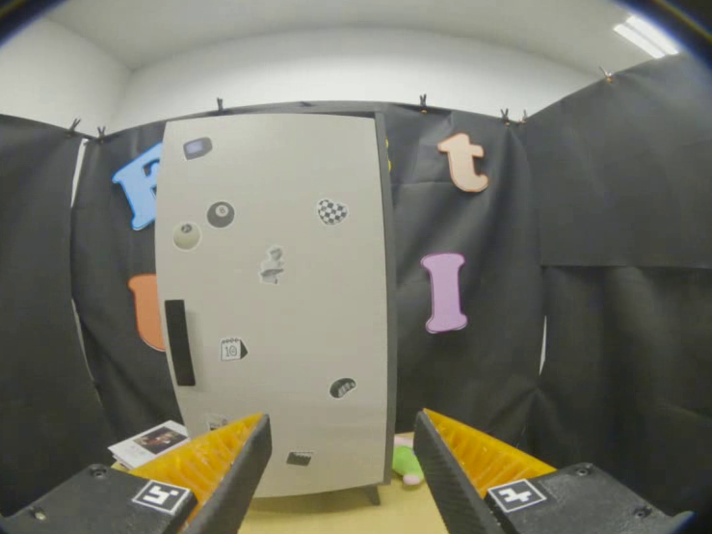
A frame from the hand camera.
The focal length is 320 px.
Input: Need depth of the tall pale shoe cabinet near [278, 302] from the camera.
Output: ~43.0 cm
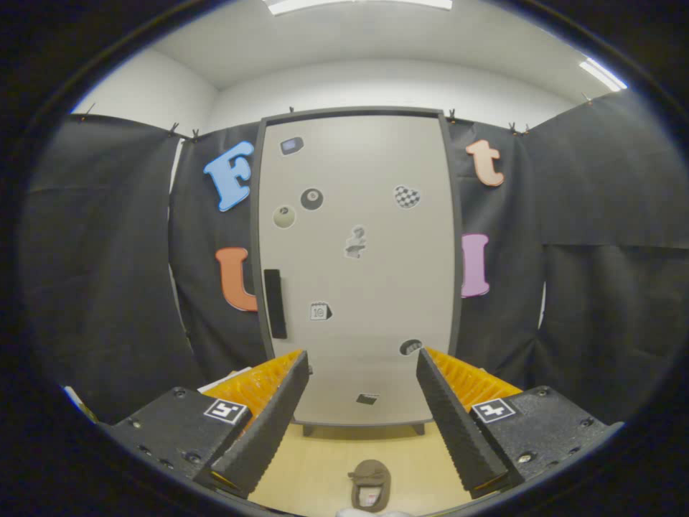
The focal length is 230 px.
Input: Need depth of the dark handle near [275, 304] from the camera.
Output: ~38.6 cm
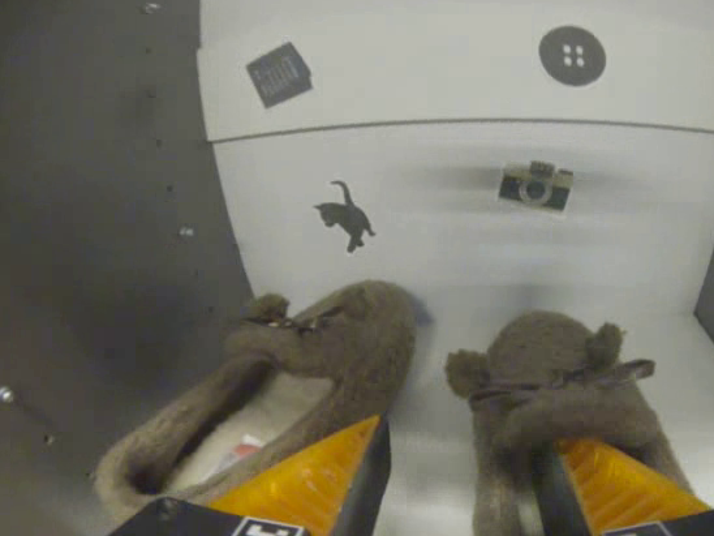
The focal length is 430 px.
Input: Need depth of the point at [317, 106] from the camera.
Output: ~24.3 cm
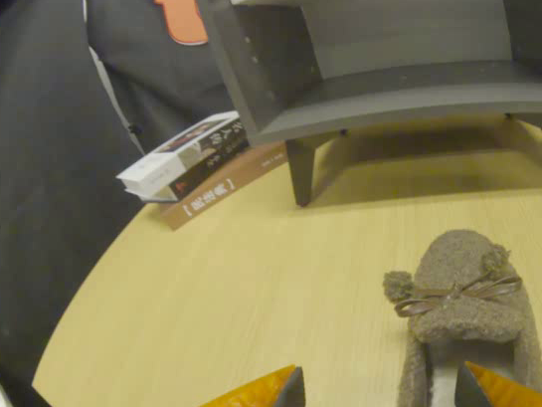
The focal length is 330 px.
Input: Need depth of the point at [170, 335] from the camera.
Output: ~30.0 cm
